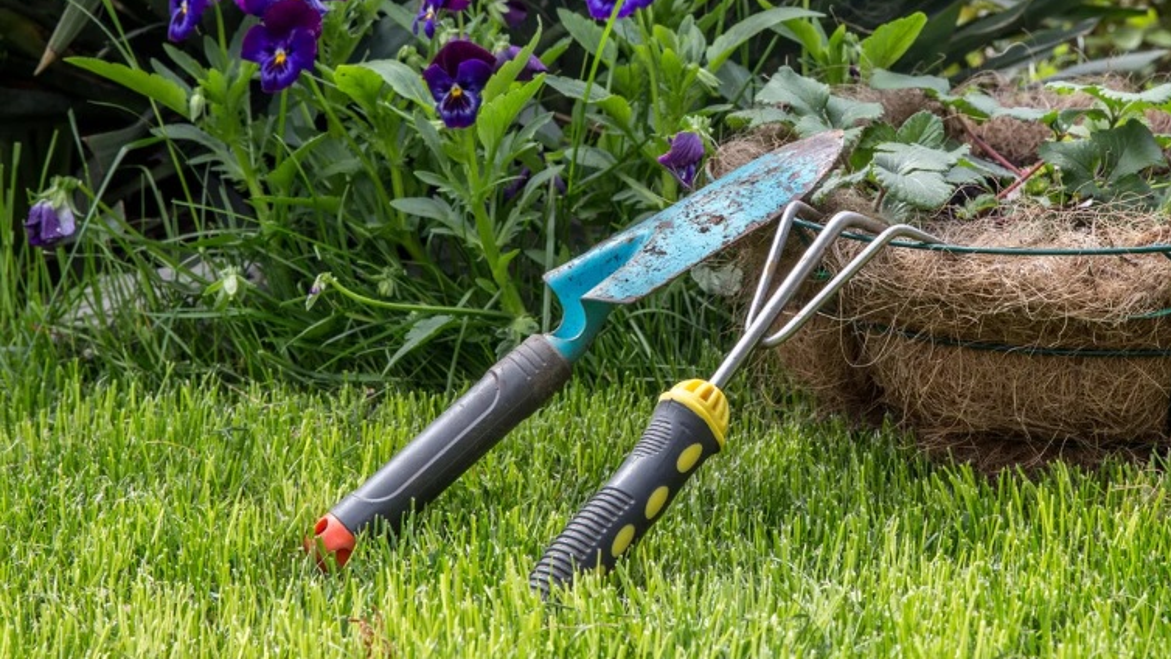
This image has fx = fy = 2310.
In the actual world, the garden trowel located at <576, 333> is how far from the hanging basket located at <1159, 303> in millimeters?
=> About 250mm apart.
How long is the garden trowel in actual size in millimeters?
=> My estimate is 284mm.
How long is the ribbed handle grip located at <446, 446> physically in millimeters?
=> It comes to about 131mm.
Find the distance between the garden trowel and the camera. (in millimeters)
=> It's about 985mm away.
